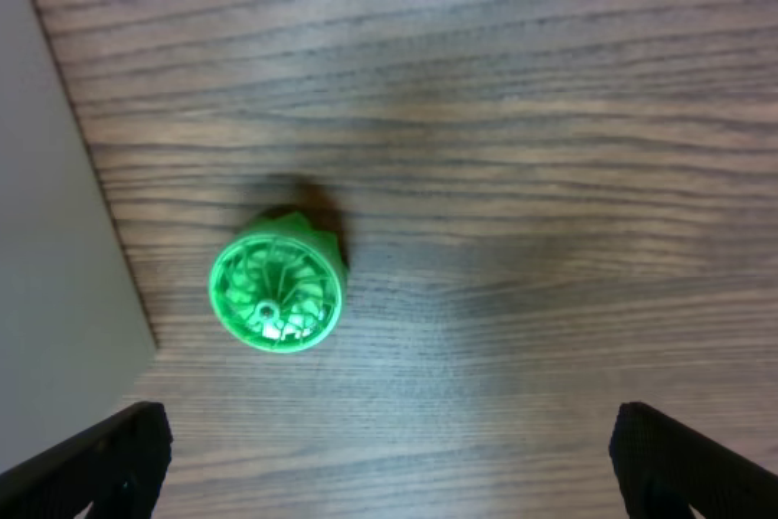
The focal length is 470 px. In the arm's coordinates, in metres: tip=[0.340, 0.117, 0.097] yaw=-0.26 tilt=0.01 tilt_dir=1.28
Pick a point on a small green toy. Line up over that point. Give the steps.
Small green toy: pixel (277, 280)
Where the gripper would land: (384, 241)
Gap right in the picture ≈ -0.039 m
Gap up in the picture ≈ -0.006 m
Picture right, in the arm's axes = (cos(yaw), sin(yaw)) = (cos(-0.26), sin(-0.26)) = (0.966, -0.257)
Picture up, in the arm's axes = (-sin(yaw), cos(yaw)) = (0.257, 0.966)
Move = gap right · picture right + gap up · picture up = -0.039 · (0.966, -0.257) + (-0.006) · (0.257, 0.966) = (-0.039, 0.004) m
Target = tip + move = (0.340, 0.117) + (-0.039, 0.004) = (0.301, 0.121) m
Distance to move = √((-0.039)² + 0.004²) = 0.039 m
Lined up to begin with (within 0.02 m)? 0.039 ≥ 0.02, so no
